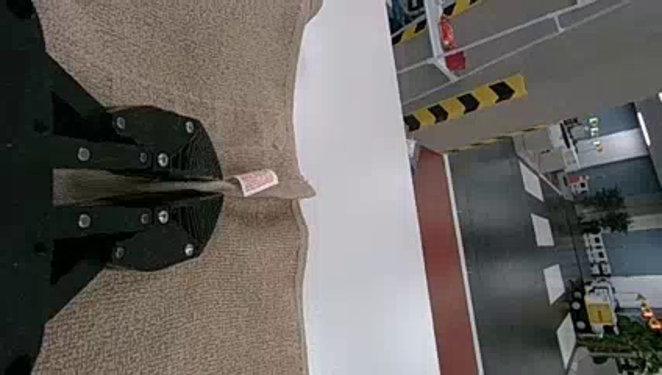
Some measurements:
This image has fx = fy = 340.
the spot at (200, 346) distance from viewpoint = 7 inches.
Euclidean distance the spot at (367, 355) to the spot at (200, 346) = 7 inches.
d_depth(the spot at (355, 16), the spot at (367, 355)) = 5 inches.
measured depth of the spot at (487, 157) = 172 inches.
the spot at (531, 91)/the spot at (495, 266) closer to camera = The spot at (531, 91).
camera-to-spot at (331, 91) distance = 14 inches.
